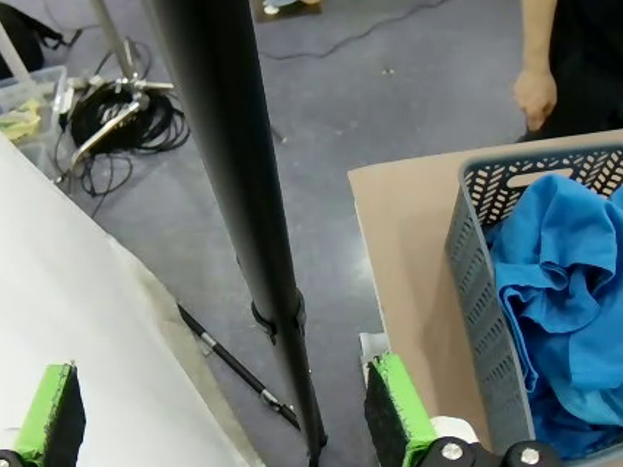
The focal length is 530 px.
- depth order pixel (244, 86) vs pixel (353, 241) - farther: Pixel (353, 241).
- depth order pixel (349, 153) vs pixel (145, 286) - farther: Pixel (349, 153).
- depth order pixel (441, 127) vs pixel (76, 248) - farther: Pixel (441, 127).
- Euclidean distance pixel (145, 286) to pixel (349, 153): 0.8m.
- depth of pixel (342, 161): 1.7m.
